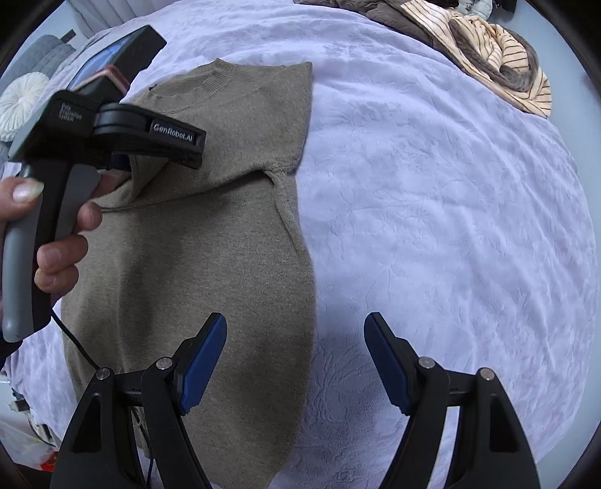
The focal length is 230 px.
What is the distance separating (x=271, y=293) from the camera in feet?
0.66

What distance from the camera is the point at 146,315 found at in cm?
20.6

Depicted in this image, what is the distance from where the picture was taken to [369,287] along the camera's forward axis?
0.646 ft

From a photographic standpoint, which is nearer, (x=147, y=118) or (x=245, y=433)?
(x=147, y=118)

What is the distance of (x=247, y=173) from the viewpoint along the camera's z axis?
22.5 cm

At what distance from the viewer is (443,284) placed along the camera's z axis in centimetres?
19.3

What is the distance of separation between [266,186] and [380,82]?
210 millimetres

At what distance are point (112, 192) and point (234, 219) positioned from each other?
200 millimetres

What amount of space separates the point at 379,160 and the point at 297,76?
0.499ft

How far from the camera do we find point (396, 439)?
0.16m

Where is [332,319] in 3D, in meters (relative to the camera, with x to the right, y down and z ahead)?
(0.032, 0.054, 0.193)

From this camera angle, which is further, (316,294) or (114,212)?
(114,212)

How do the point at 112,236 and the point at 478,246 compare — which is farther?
the point at 112,236

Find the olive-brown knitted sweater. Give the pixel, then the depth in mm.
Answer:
[225, 233], 217 mm

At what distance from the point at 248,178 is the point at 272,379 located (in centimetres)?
19.5

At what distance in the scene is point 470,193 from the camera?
200 mm

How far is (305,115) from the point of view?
223 millimetres

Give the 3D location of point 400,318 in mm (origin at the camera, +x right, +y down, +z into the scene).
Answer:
(96, 55, 189)
